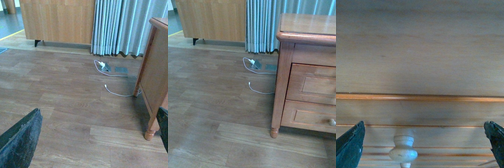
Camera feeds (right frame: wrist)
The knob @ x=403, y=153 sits 3.7 centimeters from the gripper's fingertips.
